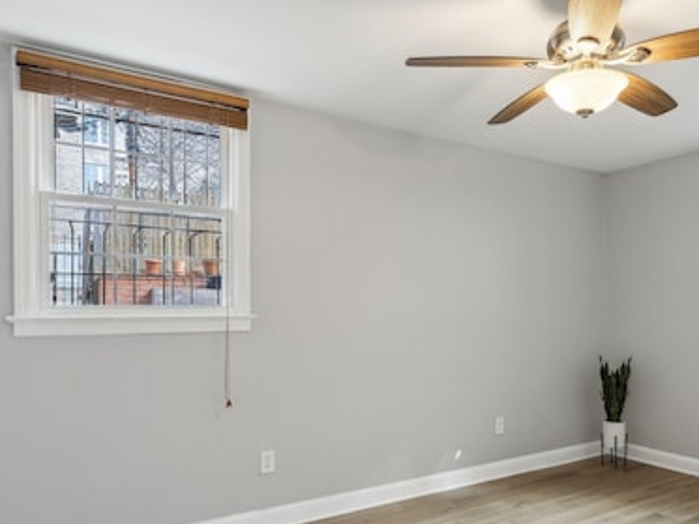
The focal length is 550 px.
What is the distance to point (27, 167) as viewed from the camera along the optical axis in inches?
107

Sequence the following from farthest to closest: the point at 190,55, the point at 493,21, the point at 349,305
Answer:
the point at 349,305
the point at 190,55
the point at 493,21

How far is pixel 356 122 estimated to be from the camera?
3473 millimetres

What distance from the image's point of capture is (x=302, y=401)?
10.5 feet

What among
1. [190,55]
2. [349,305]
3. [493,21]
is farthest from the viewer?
[349,305]

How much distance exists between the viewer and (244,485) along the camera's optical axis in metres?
3.00

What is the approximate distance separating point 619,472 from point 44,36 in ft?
13.8

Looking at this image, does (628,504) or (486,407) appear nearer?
(628,504)

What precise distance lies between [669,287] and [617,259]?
53 centimetres

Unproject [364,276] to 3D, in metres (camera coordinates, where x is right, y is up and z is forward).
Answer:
(0.11, -0.10, 3.43)

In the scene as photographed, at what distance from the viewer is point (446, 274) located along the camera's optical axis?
3708 mm

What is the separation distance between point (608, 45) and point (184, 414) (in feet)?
8.29

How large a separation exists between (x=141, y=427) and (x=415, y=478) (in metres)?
1.67

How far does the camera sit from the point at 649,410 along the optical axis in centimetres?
393

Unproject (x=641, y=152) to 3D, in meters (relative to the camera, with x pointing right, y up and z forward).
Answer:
(2.13, 0.80, 3.82)

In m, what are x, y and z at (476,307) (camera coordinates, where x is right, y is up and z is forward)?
(0.91, -0.33, 3.81)

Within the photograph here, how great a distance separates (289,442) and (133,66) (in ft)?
6.76

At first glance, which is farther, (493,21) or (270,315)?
(270,315)

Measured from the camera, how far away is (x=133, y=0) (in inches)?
91.0

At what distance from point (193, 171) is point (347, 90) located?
2.98 ft

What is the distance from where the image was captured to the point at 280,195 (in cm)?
323

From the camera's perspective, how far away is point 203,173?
10.2ft
